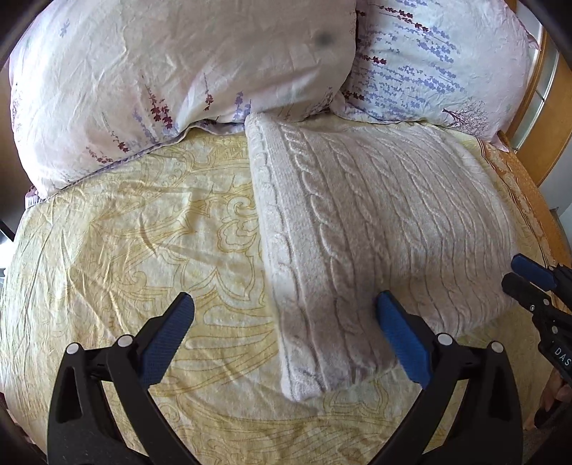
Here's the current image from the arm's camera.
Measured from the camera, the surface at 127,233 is 17 centimetres away.
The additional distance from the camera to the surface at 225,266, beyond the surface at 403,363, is 9 centimetres.
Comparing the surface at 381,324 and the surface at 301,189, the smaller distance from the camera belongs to the surface at 381,324.
